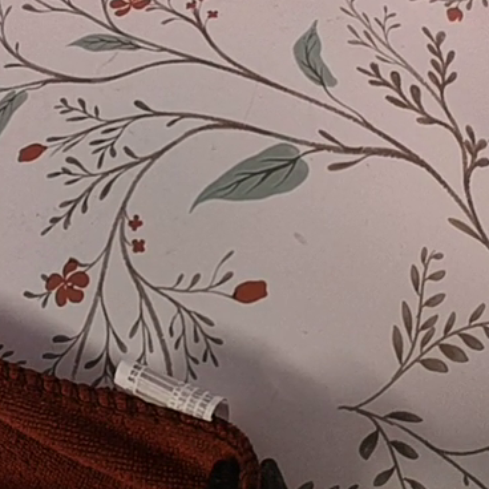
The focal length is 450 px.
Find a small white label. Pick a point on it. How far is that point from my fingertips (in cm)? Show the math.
Where the fingertips would meet: pixel (246, 476), depth ≈ 9.3 cm
Small white label: pixel (169, 391), depth ≈ 9.8 cm
Ahead = object depth - fingertip depth = 9.8 - 9.3 = 0.5 cm
Right of the fingertips ≈ -1.7 cm
Down from the fingertips ≈ -1.9 cm
Distance = sqrt(ahead^2 + right^2 + down^2) = sqrt(0.5^2 + (-1.7)^2 + (-1.9)^2) = 2.6 cm
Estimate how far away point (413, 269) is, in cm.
10.9
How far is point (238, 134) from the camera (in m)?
0.126
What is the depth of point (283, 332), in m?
0.109
